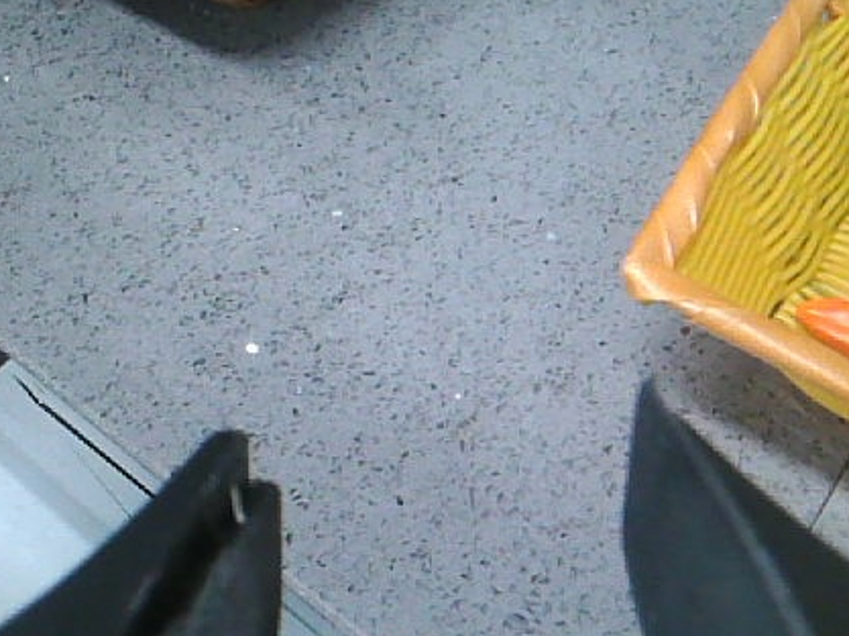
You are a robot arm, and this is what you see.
Is the yellow basket at (782, 213) less than 19 in from the gripper's fingertips? Answer yes or no.
yes
